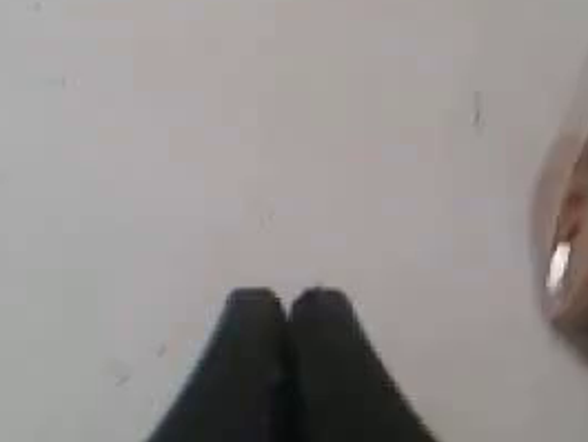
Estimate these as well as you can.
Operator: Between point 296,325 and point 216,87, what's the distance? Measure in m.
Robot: 0.379 m
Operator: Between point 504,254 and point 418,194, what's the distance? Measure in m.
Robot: 0.043 m
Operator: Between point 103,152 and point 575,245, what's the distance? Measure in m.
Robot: 0.182 m
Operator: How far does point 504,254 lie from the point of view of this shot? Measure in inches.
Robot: 16.9 in
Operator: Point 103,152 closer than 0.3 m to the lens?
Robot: no
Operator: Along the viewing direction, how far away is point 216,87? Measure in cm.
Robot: 47.9 cm
